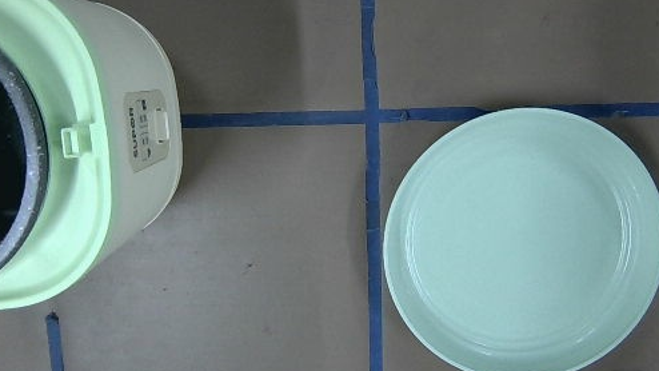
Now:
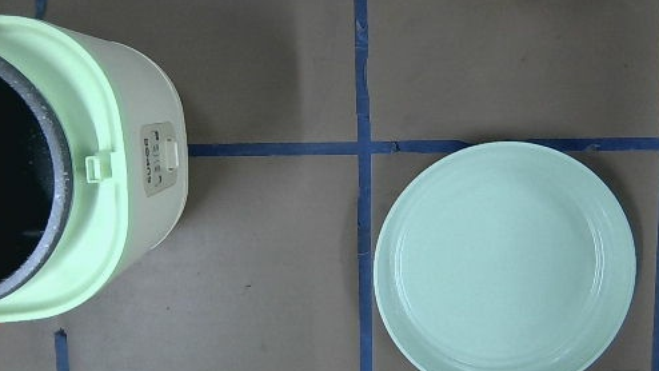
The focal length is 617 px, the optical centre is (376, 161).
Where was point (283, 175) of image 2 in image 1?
[285, 147]
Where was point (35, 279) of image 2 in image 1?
[11, 265]
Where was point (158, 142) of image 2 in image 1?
[145, 112]
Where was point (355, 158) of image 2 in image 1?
[362, 127]
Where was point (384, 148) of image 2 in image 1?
[394, 117]
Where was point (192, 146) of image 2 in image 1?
[186, 116]
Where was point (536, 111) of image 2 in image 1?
[559, 74]
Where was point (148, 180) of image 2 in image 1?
[135, 154]
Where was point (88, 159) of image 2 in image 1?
[64, 131]
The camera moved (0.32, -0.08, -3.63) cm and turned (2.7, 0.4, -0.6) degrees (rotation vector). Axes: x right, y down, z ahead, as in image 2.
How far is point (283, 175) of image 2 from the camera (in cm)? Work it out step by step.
Match in image 1: (285, 147)
Lens distortion: small
Corrected for the turn = (285, 147) rotated by (-2.7, -0.4, 0.6) degrees = (281, 175)
Disparity in x = 281 - 283 = -2 px, too small to triangulate
Depth by eye ≈ 49.0 cm
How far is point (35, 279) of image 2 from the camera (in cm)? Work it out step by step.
Match in image 1: (11, 265)
Lens distortion: small
Corrected for the turn = (11, 265) rotated by (-2.7, -0.4, 0.6) degrees = (1, 292)
Disparity in x = 1 - 35 = -34 px
Pixels from centre = 1 - 376 = -375 px
Depth = (focal length × move right - pixels from centre × move ahead) / disparity = (617 × 0.32 - (-375) × (-3.63)) / (-34) = (197.44 - 1361.25) / (-34) = -1163.81 / (-34) = 34.2 cm
